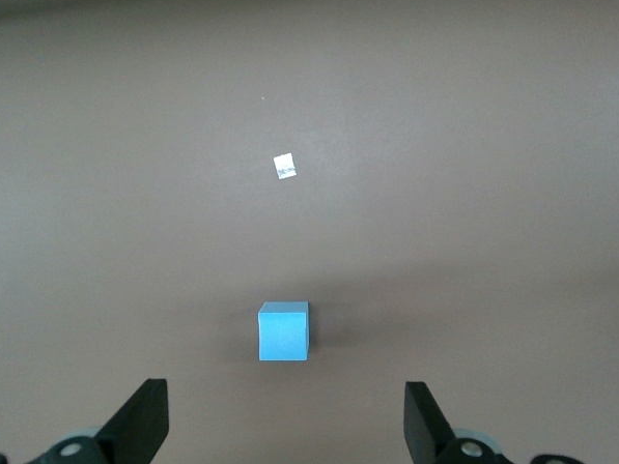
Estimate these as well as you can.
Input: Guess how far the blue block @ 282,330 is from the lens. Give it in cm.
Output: 49.5
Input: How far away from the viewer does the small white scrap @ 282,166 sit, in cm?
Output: 54.0
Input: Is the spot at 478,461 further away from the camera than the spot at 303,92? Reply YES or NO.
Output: NO
